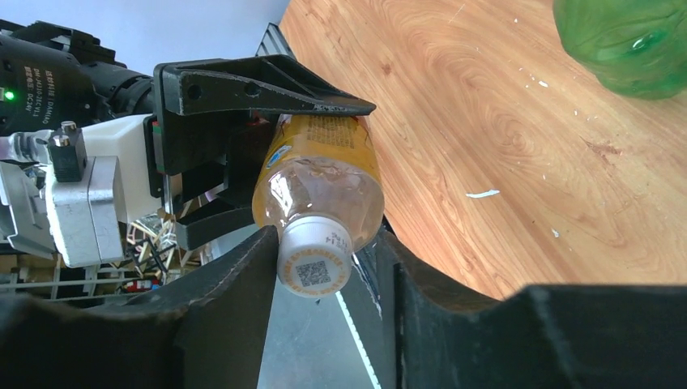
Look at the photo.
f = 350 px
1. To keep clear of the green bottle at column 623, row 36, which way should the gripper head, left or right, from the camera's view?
left
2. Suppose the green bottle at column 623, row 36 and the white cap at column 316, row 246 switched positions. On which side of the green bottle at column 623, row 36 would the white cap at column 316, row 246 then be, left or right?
right
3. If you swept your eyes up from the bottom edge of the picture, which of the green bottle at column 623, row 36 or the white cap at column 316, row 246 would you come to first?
the white cap
